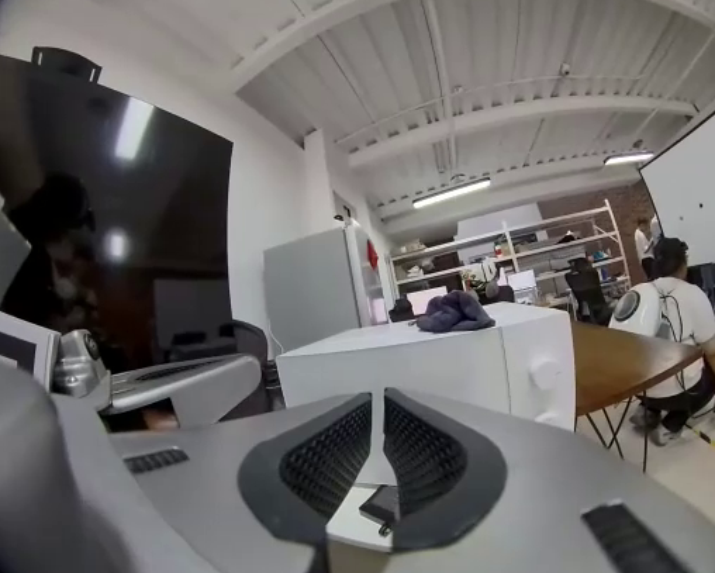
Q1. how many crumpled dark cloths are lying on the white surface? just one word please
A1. one

Q2. How far is pixel (293,95) away from the cloth located at (455,313)? I need it in feet. Round it. Answer in JSON.
A2. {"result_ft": 7}

Q3. Does the cloth located at (455,313) lie beyond 2 feet of the camera? Answer in JSON.
A3. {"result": false}

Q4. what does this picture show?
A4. a gripper's-eye view of a cluttered workshop or office, with a white box-like surface ahead and shelves and people in the background.

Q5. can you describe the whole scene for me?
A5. it's a wide, distorted view of an indoor workspace with a grey gripper with black textured pads in the foreground and a white box-like surface with a dark crumpled cloth on it just beyond. a big dark glossy screen stands on the left, and a brown table and people in white tops are on the right. shelves full of stuff line the back under a white ribbed ceiling with strip lights.

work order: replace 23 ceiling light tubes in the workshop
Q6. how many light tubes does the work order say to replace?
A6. 23 light tubes

Q7. Looking at this photo, is the point located at (448,369) farther from the camera than pixel (241,114)? Answer in JSON.
A7. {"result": false}

